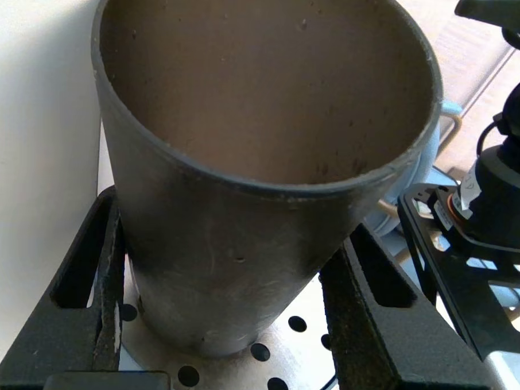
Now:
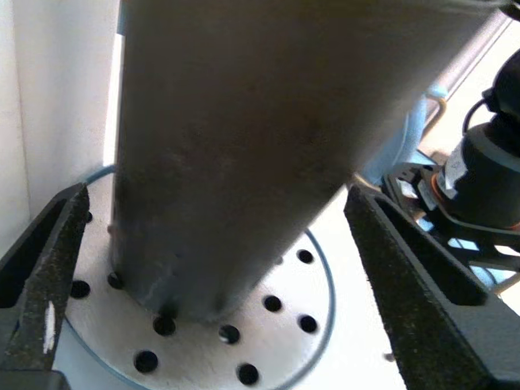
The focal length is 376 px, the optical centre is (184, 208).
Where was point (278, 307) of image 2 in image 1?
[302, 326]
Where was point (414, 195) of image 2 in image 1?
[430, 215]
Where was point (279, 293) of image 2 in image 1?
[305, 313]
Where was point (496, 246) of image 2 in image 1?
[516, 266]
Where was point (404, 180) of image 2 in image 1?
[420, 201]
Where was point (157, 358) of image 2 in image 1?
[197, 372]
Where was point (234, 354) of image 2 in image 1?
[265, 368]
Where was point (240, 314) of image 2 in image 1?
[268, 333]
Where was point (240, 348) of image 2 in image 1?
[270, 363]
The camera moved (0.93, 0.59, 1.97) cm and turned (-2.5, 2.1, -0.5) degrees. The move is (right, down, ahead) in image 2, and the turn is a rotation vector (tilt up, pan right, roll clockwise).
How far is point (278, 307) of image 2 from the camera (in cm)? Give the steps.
Match in image 1: (302, 326)
Lens distortion: small
With the camera's turn undone = (302, 326) rotated by (2.5, -2.1, 0.5) degrees = (285, 308)
Shift in x = 285 − 278 = 7 px, too small to triangulate
Depth ≈ 15.1 cm
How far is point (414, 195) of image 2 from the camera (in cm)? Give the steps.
Match in image 1: (430, 215)
Lens distortion: small
With the camera's turn undone = (430, 215) rotated by (2.5, -2.1, 0.5) degrees = (411, 201)
Shift in y = 201 − 195 = 6 px, too small to triangulate
Depth ≈ 39.4 cm
